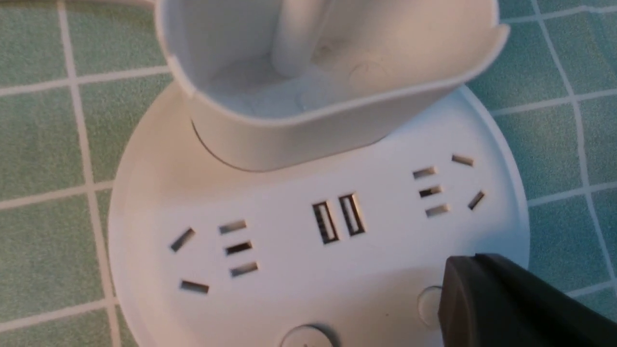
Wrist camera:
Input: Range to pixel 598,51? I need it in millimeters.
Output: Estimated at 191 millimeters.
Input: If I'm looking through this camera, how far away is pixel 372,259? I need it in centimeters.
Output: Estimated at 13.1 centimeters.
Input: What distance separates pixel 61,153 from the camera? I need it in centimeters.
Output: Roughly 15.1 centimeters from the viewpoint.
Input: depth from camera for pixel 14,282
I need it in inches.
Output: Pixel 14,282 sits about 5.7 inches away.
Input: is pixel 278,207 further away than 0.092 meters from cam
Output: Yes
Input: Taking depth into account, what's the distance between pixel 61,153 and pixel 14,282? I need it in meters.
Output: Estimated: 0.045 meters.
